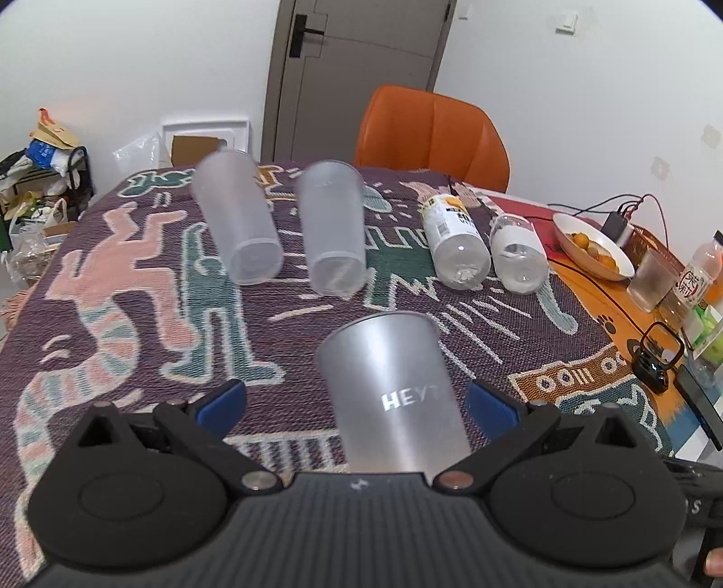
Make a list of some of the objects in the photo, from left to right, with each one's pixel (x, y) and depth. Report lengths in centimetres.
clear plastic bag: [148, 151]; 119.6 cm
brown cardboard box: [186, 150]; 133.7 cm
frosted plastic cup: [235, 210]; 28.3 cm
frosted plastic cup: [329, 196]; 32.4 cm
gray door: [338, 52]; 127.5 cm
frosted plastic cup: [395, 408]; 15.9 cm
orange leather chair: [401, 128]; 74.8 cm
clear plastic bottle: [462, 259]; 32.5 cm
clear plastic bottle: [519, 256]; 34.8 cm
white bowl: [565, 225]; 55.5 cm
orange fruit: [580, 239]; 50.5 cm
brown wicker basket: [641, 239]; 54.8 cm

